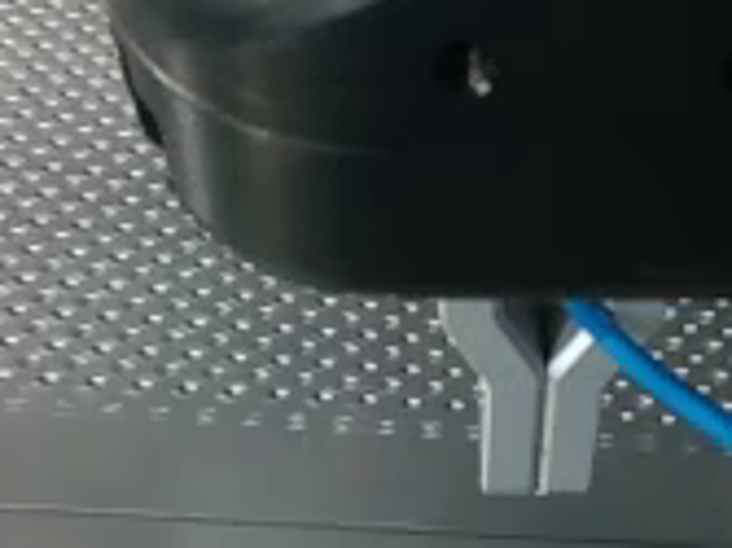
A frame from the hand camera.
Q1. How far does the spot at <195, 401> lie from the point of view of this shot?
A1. Looks like 59 centimeters.

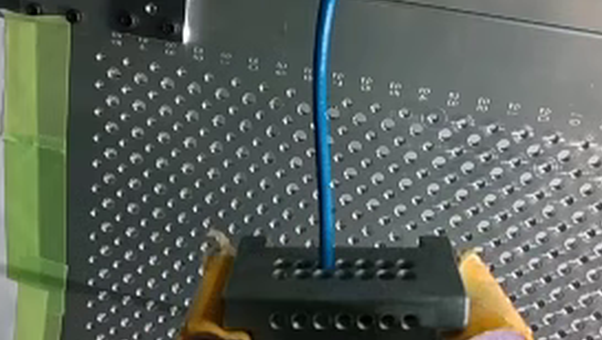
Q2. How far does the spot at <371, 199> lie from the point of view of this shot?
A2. Looks like 47 centimeters.

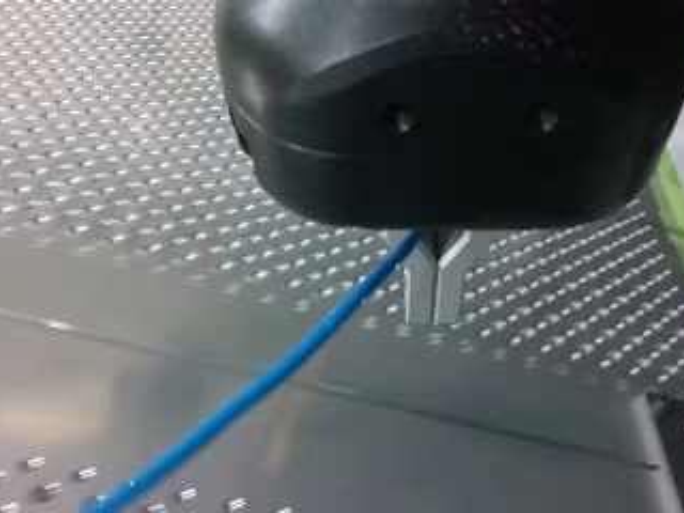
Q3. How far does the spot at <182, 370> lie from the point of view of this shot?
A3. Looks like 31 centimeters.

